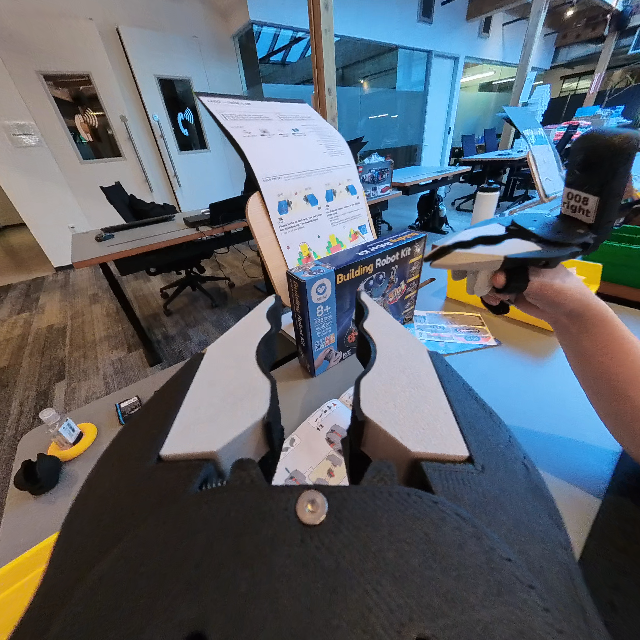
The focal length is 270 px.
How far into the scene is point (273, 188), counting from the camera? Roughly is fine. Point (273, 188) appears at a camera distance of 0.51 m.
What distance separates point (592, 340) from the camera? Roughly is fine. The picture puts point (592, 340) at a depth of 0.30 m.
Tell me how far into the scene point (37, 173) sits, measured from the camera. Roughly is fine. The distance between the lens and point (37, 173) is 3.03 m.
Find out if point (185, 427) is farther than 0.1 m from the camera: no
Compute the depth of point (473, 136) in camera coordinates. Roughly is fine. Point (473, 136) appears at a camera distance of 4.21 m.
